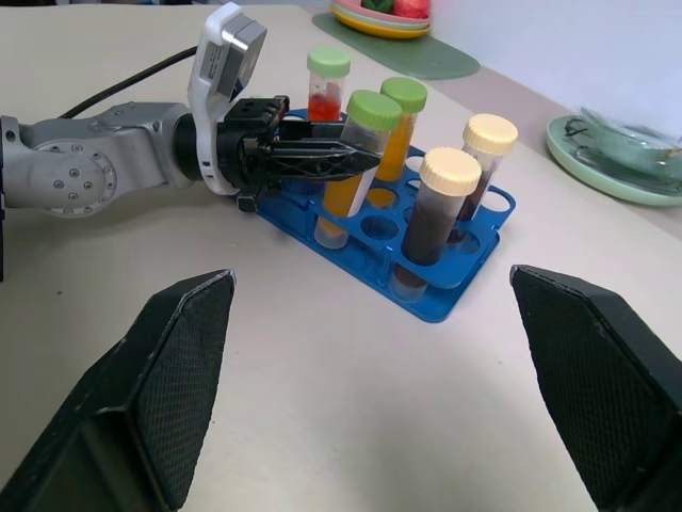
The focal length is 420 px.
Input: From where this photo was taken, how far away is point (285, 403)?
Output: 24.2 centimeters
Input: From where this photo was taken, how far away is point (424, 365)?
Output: 27.6 centimeters
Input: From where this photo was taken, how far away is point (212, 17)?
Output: 23.4 centimeters
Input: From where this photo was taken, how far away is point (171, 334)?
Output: 6.7 centimeters
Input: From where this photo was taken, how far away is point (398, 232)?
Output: 31.4 centimeters
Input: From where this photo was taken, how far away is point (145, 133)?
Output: 27.8 centimeters
